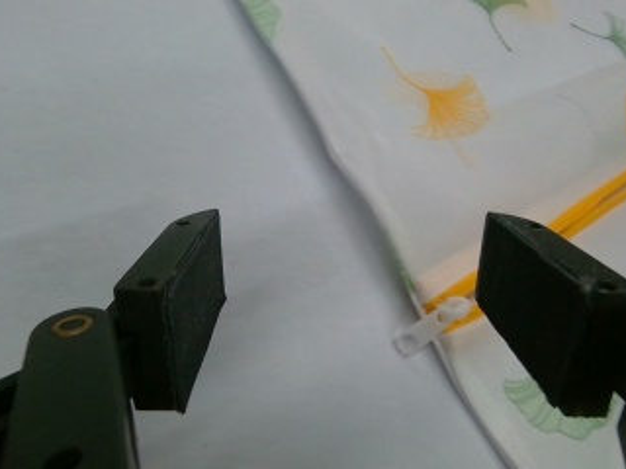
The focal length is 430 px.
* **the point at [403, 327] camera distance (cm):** 16.2
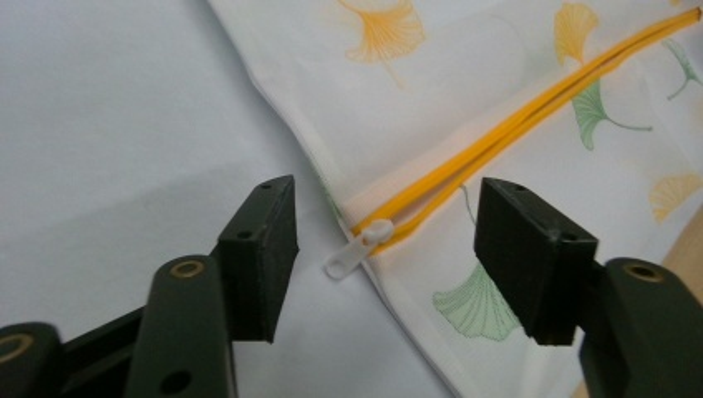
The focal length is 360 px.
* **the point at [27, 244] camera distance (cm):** 10.9
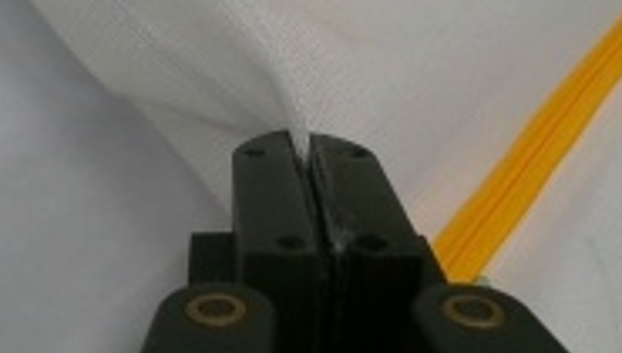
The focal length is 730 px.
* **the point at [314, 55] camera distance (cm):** 16.6
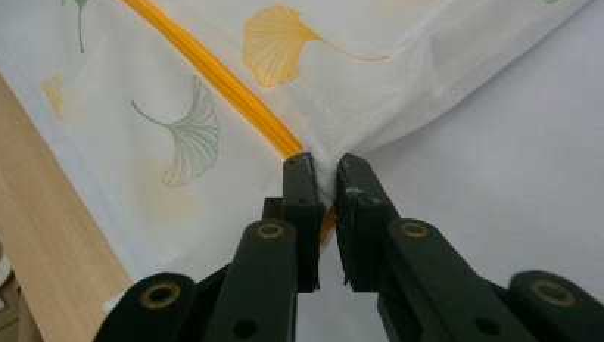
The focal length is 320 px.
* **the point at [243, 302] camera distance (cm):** 5.3
